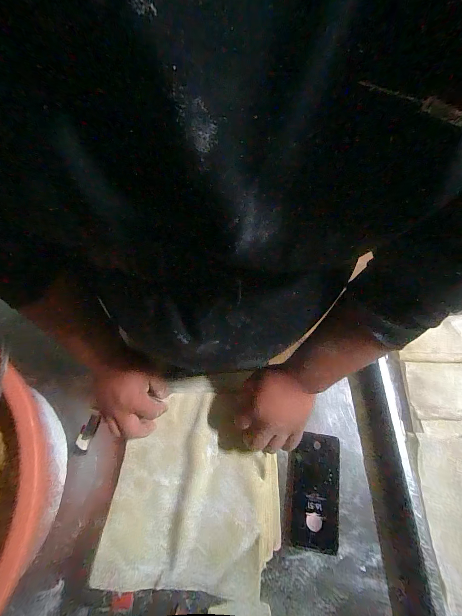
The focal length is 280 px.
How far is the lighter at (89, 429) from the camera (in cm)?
49.5
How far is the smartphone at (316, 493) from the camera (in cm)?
44.5
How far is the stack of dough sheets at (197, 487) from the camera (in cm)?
43.8
